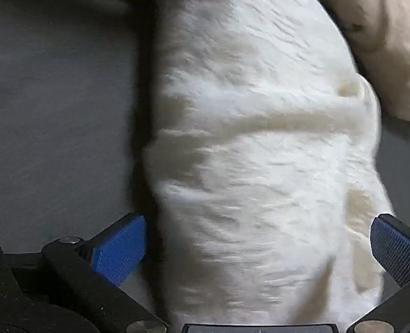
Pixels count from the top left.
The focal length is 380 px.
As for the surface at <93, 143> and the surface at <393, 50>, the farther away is the surface at <393, 50>.
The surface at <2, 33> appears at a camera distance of 111 mm.
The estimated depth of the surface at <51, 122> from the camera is 124 mm.
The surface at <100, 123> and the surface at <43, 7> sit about 49 mm from each other.
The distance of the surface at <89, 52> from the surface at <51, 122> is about 36 mm.
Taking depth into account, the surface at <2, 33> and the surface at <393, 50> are 607 mm apart.
